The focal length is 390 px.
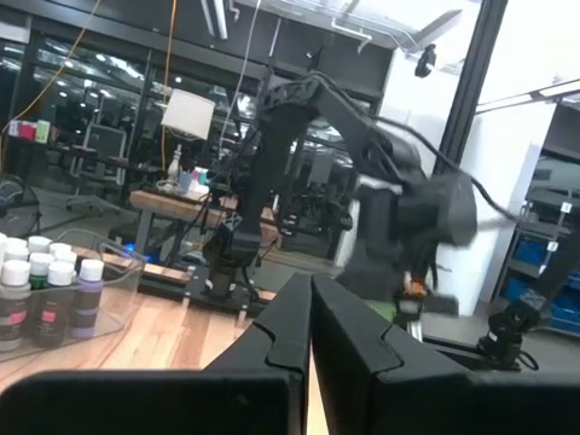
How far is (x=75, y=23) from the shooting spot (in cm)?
369.8

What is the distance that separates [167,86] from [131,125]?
1.728ft

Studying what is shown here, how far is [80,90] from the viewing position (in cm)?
377.8

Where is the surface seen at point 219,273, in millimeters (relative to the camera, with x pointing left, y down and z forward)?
(134, 106, 734)

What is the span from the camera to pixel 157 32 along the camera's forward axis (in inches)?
148.37

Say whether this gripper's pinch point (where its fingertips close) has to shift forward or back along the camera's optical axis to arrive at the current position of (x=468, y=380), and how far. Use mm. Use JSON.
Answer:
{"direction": "back", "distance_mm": 73}

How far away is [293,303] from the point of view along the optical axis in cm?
8.3

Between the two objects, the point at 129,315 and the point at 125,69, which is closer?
the point at 129,315

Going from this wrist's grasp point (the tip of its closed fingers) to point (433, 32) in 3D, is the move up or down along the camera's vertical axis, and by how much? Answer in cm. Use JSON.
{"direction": "up", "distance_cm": 168.2}

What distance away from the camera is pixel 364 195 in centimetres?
46.7

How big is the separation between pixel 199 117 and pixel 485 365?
174.0 centimetres

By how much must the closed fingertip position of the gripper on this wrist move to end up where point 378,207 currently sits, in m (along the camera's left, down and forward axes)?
(-0.093, -0.032, 0.337)

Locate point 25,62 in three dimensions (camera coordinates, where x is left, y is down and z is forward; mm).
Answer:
(2553, -1501, 3692)

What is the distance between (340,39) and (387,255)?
398.0 cm

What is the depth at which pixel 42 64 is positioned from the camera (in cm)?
371.7

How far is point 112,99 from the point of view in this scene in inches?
150.19

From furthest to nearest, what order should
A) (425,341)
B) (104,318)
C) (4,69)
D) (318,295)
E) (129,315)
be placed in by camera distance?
(4,69)
(425,341)
(129,315)
(104,318)
(318,295)

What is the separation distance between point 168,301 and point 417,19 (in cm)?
364.0

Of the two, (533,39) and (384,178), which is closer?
(384,178)

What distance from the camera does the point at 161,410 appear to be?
0.113 feet

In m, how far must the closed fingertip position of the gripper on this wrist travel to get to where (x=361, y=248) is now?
0.342

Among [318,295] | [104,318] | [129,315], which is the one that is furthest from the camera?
[129,315]

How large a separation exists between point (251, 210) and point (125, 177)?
3.571m

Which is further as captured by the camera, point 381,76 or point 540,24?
point 381,76

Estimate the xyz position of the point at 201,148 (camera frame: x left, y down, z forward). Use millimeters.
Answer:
(496, -387, 2174)

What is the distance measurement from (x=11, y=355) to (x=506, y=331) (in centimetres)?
87.1

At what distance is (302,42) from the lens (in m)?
3.895
